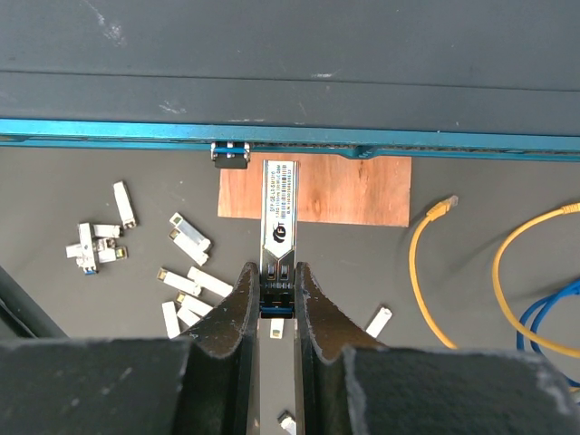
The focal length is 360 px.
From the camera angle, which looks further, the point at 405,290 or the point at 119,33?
the point at 405,290

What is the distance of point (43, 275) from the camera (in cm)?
42.0

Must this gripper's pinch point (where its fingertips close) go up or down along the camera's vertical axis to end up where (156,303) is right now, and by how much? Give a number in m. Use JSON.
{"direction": "down", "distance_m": 0.078}

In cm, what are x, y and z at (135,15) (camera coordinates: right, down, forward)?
(-5.2, -6.9, 11.8)

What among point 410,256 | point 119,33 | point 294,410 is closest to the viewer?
point 294,410

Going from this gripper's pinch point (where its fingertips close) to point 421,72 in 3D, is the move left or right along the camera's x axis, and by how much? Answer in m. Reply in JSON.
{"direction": "right", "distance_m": 0.049}

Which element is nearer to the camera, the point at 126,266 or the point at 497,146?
the point at 497,146

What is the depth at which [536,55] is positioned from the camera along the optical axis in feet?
0.40

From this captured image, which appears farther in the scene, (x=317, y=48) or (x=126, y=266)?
(x=126, y=266)

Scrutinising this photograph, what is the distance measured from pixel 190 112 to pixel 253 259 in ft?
1.02

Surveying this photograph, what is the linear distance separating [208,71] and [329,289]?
33.6cm

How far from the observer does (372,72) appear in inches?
4.77

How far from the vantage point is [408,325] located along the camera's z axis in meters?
0.42

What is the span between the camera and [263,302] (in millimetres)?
100

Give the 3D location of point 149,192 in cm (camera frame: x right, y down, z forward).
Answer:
(-16.8, -3.3, 42.1)

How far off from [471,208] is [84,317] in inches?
18.87

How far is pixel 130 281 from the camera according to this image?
1.375 feet

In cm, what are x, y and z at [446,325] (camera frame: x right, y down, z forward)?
(18.6, 12.5, 42.0)

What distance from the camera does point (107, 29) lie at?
118 millimetres

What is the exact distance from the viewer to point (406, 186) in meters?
0.41

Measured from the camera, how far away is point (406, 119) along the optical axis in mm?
122

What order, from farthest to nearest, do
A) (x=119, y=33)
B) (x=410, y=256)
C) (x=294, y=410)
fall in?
(x=410, y=256) → (x=119, y=33) → (x=294, y=410)

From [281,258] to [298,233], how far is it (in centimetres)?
28.8

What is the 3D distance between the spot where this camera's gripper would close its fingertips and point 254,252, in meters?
0.27

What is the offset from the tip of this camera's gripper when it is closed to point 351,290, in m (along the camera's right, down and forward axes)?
(0.076, 0.063, 0.271)

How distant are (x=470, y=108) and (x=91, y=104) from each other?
0.426 feet

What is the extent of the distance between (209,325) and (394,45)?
0.11m
